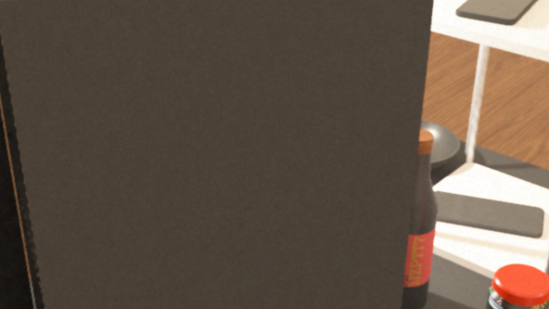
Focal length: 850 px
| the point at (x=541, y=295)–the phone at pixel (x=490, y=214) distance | 0.338 m |
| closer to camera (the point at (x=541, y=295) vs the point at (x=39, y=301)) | The point at (x=541, y=295) |
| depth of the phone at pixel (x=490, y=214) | 1.211 m |
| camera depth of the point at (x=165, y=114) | 0.600 m |
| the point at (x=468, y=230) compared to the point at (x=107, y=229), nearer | The point at (x=107, y=229) |
